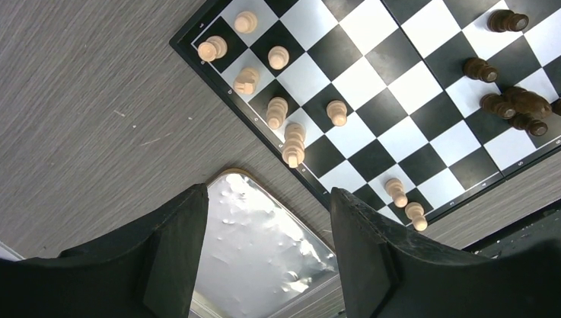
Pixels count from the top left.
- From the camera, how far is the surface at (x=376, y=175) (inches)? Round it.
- approximately 12 in
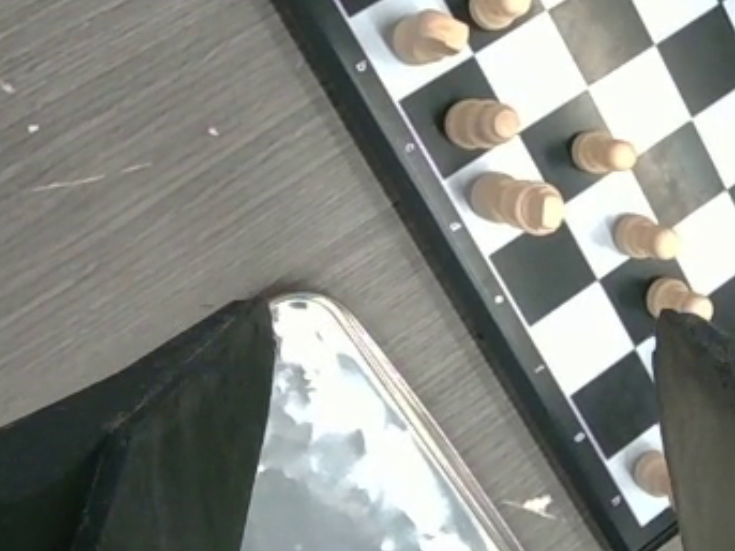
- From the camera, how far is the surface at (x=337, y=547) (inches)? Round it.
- approximately 14 in
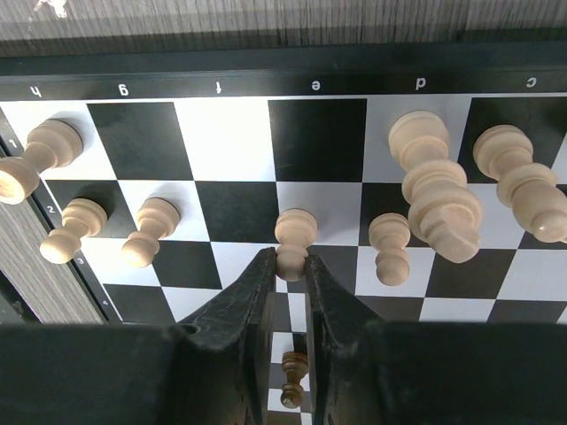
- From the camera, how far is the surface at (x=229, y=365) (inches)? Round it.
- approximately 2 in
